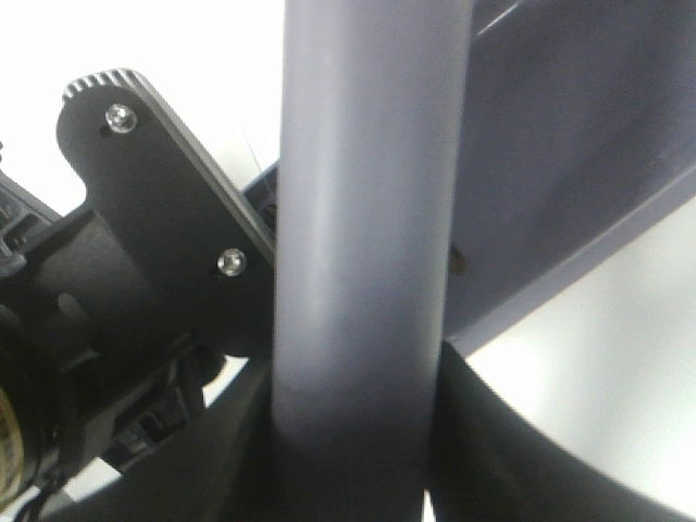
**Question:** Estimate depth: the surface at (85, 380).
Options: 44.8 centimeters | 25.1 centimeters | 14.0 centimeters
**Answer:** 14.0 centimeters

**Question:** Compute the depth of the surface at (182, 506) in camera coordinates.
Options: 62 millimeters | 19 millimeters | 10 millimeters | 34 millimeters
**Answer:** 62 millimeters

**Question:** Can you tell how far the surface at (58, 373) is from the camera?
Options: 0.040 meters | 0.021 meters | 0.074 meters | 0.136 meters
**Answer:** 0.136 meters

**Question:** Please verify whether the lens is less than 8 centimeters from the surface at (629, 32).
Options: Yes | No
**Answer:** No

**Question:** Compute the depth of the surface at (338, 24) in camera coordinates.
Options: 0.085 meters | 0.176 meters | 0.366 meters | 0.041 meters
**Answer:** 0.085 meters

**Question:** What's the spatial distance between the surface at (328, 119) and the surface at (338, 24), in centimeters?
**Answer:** 1.4 centimeters

